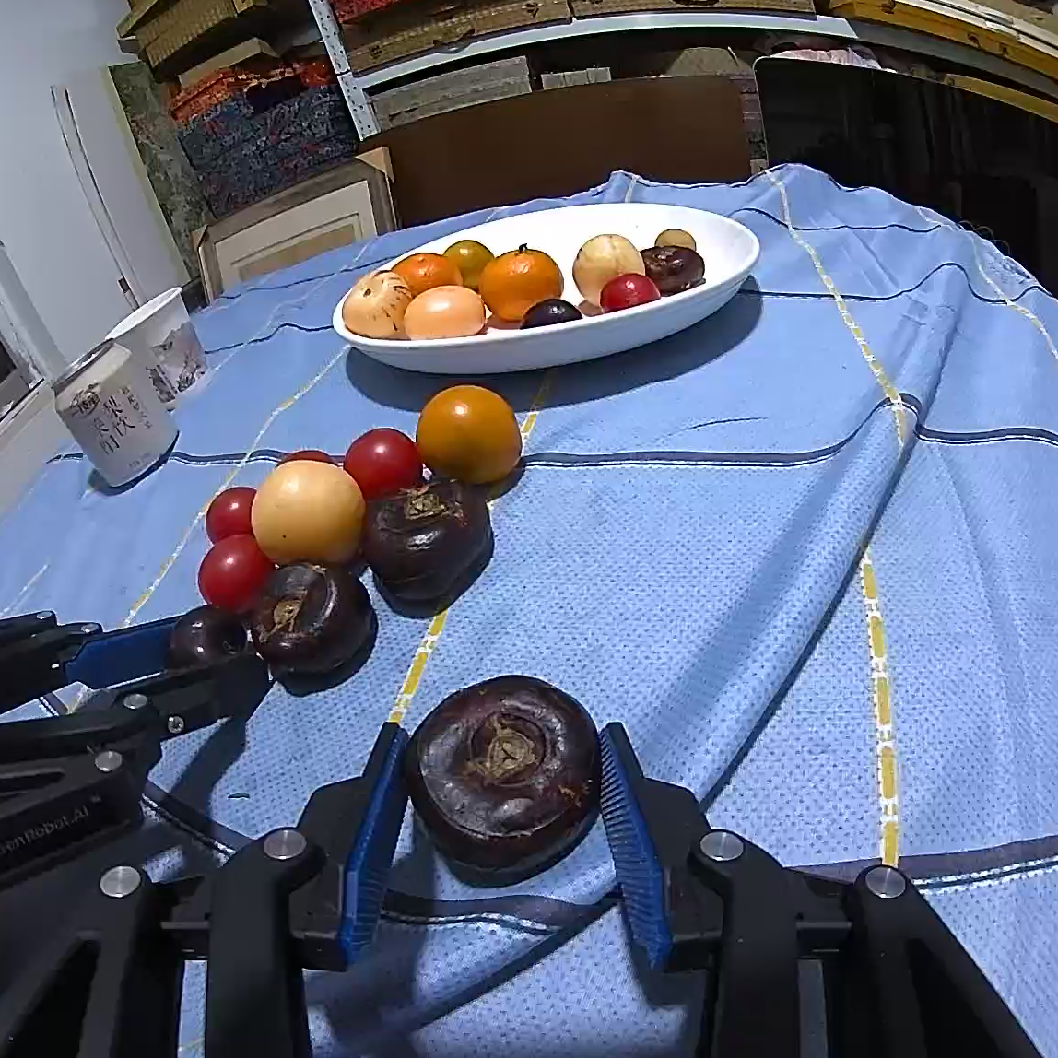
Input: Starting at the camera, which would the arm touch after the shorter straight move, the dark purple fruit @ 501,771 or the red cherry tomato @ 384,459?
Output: The dark purple fruit.
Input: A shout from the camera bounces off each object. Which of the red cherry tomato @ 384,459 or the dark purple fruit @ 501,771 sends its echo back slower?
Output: The red cherry tomato.
